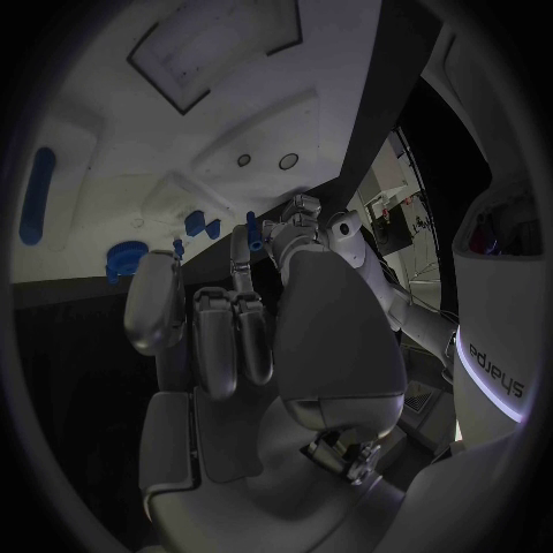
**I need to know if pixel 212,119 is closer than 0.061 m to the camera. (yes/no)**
No.

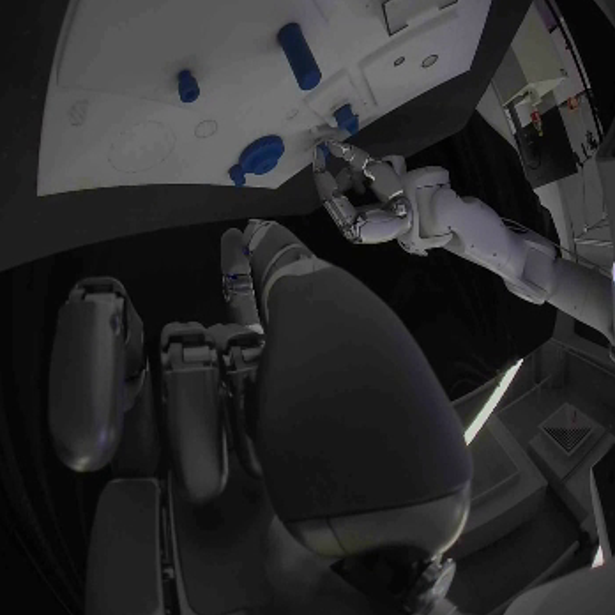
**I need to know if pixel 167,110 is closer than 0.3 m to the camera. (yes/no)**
Yes.

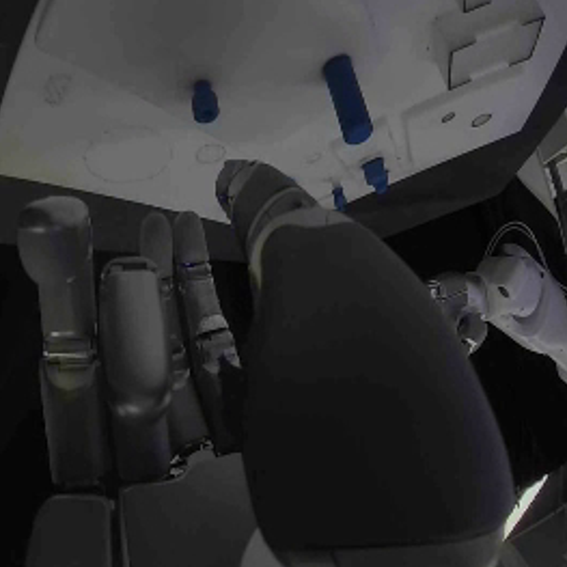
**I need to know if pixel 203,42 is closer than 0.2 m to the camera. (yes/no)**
Yes.

